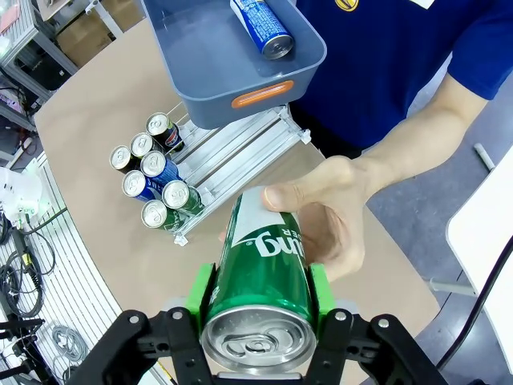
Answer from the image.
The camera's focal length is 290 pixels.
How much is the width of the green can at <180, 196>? 4.7 centimeters
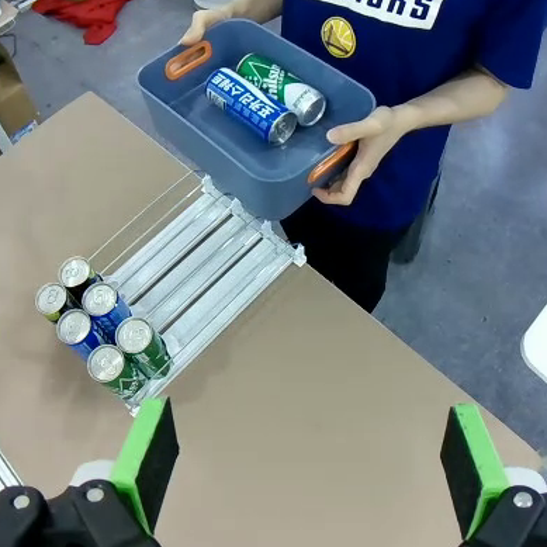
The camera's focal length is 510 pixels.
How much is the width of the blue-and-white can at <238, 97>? 5.0 centimeters
